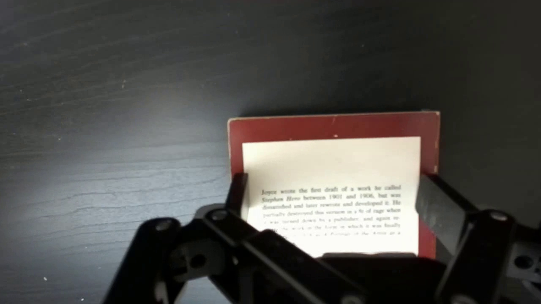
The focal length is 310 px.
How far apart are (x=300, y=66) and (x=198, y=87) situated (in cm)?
5.9

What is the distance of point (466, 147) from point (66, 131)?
9.13 inches

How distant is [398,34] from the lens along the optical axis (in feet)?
0.536

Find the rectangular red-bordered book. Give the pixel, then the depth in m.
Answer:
[333, 169], 0.162 m

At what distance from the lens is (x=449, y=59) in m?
0.163

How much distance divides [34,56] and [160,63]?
3.00 inches

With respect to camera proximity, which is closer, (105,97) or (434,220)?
(434,220)

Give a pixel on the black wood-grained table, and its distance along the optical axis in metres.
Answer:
[127, 127], 0.185 metres

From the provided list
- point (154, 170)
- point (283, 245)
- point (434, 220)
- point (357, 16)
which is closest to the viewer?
point (283, 245)

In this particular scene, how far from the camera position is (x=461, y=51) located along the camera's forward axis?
16.2 cm

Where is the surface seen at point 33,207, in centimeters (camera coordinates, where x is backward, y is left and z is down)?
(-19.9, 15.3, 3.5)

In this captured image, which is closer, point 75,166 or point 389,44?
point 389,44

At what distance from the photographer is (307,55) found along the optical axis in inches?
6.65

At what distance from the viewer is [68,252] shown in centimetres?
20.1

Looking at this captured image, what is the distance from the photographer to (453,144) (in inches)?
6.68

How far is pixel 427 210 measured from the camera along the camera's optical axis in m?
0.148

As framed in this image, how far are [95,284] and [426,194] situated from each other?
20.8 centimetres

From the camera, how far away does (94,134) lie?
0.187 m

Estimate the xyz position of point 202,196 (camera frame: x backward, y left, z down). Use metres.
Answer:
(-0.187, 0.042, 0.026)
